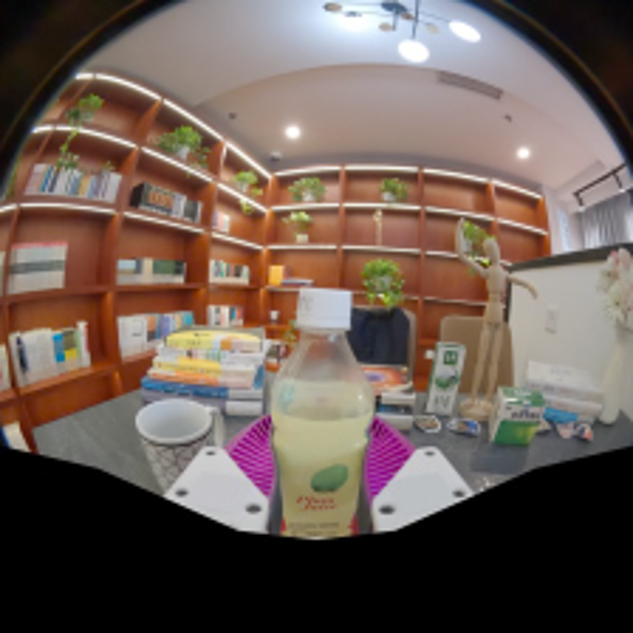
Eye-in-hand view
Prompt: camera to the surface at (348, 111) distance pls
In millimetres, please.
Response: 1474

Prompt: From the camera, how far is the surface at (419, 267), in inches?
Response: 89.2

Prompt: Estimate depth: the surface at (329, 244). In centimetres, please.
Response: 235.8

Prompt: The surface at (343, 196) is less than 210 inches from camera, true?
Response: yes

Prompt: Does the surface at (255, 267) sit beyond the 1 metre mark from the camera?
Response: yes

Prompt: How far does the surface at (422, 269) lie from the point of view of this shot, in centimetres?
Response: 218.1

